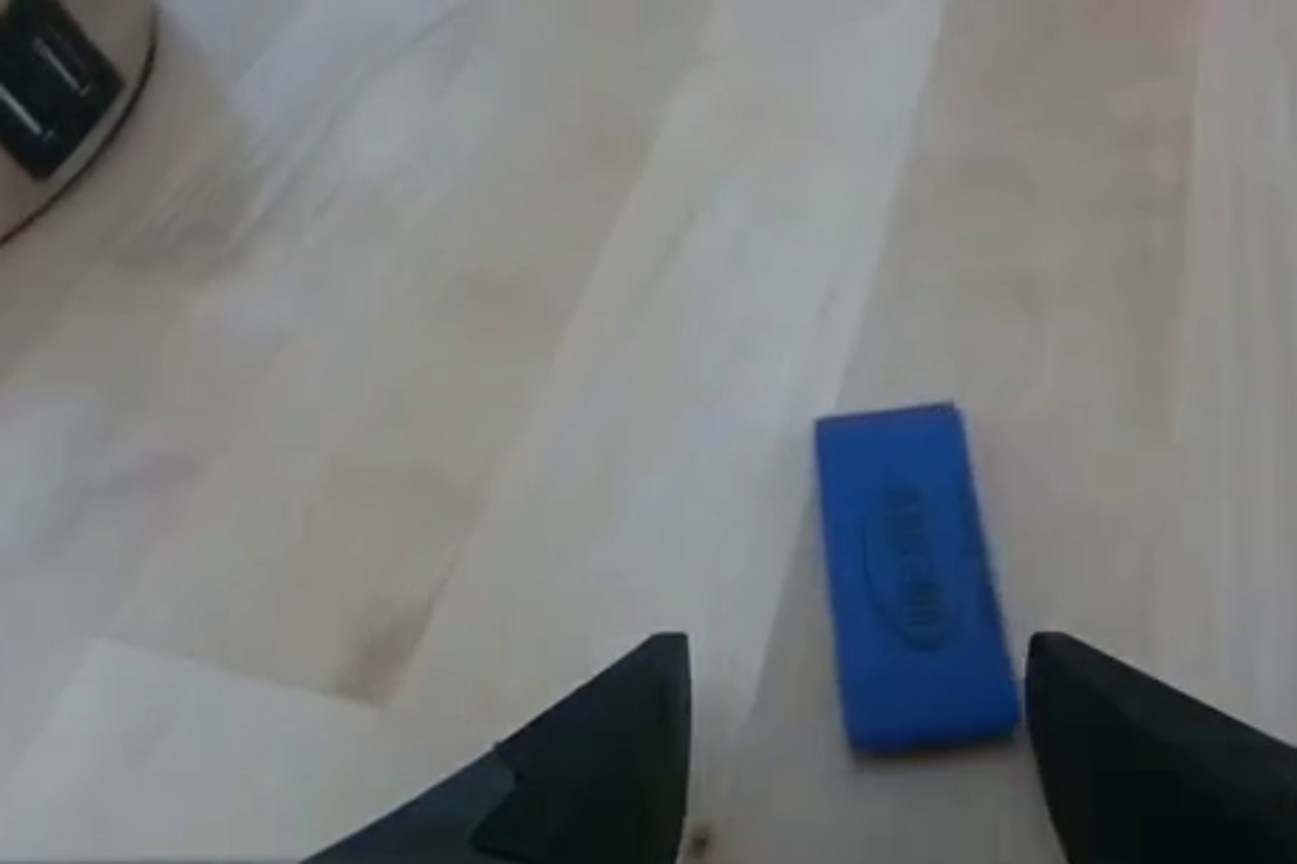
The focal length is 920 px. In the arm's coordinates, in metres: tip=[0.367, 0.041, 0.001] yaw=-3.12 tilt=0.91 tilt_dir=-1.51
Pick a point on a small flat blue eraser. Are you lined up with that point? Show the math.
Small flat blue eraser: pixel (913, 579)
Where the gripper would land if it went straight down: (865, 678)
Offset right in the picture ≈ 0.006 m
Offset up in the picture ≈ 0.013 m
Picture right, in the arm's axes = (cos(yaw), sin(yaw)) = (cos(-3.12), sin(-3.12)) = (-1.000, -0.022)
Picture up, in the arm's axes = (-sin(yaw), cos(yaw)) = (0.022, -1.000)
Move = offset right × picture right + offset up × picture up = 0.006 × (-1.000, -0.022) + 0.013 × (0.022, -1.000) = (-0.006, -0.013) m
Target = tip + move = (0.367, 0.041) + (-0.006, -0.013) = (0.361, 0.028) m
Length of the move = √((-0.006)² + (-0.013)²) = 0.014 m
Lined up (within 0.02 m)? 0.014 < 0.02, so yes
